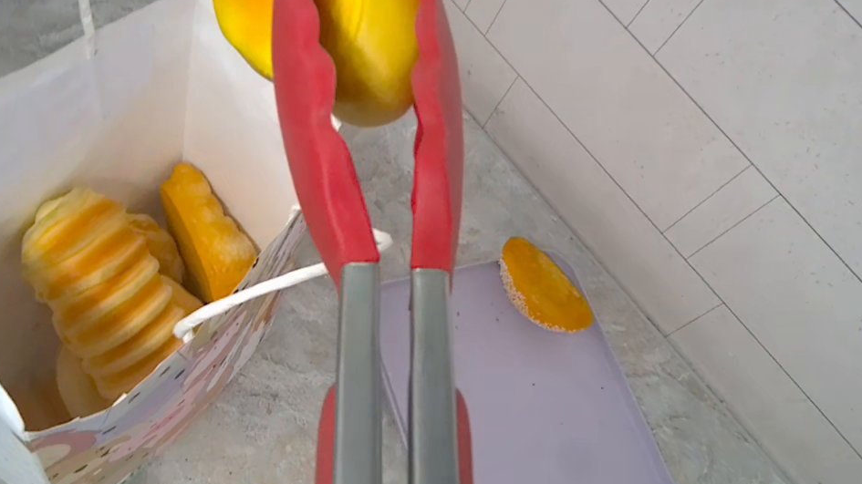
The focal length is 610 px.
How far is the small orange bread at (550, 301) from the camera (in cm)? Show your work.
True size ≈ 10.8 cm
Edge pixels: (503, 250), (578, 331)
Size in pixels = sqrt((578 - 503)^2 + (331 - 250)^2) = 110 px
Distance from the camera = focal length * true size / size in pixels = 610 * 10.8 / 110 = 59.9 cm
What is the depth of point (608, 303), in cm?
71.3
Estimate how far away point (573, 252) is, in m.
0.73
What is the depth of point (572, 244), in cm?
73.1
